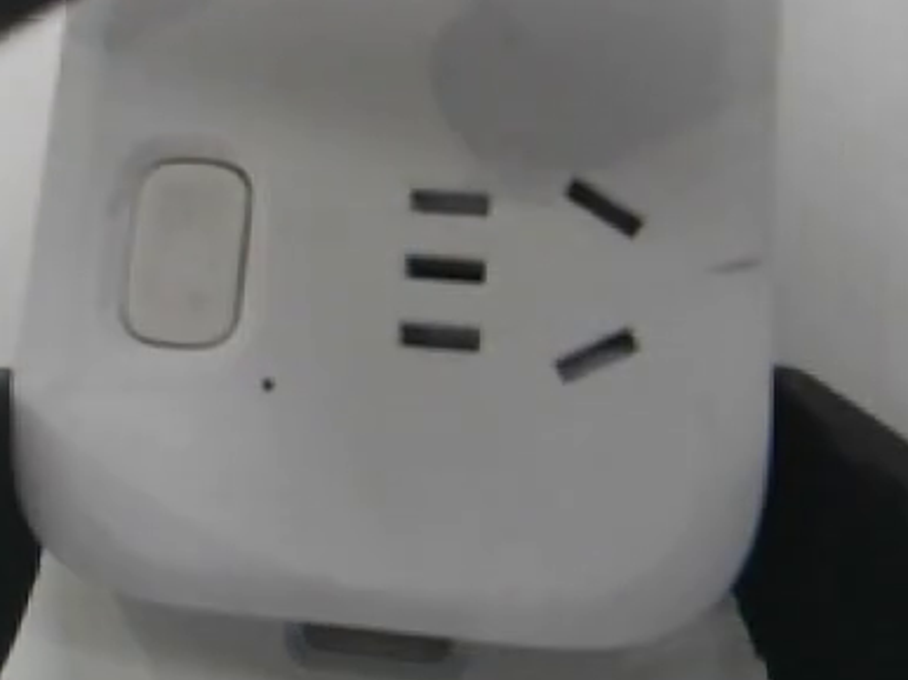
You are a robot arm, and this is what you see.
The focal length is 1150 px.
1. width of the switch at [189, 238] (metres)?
0.011 m.
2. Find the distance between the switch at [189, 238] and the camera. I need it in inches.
4.3 in.
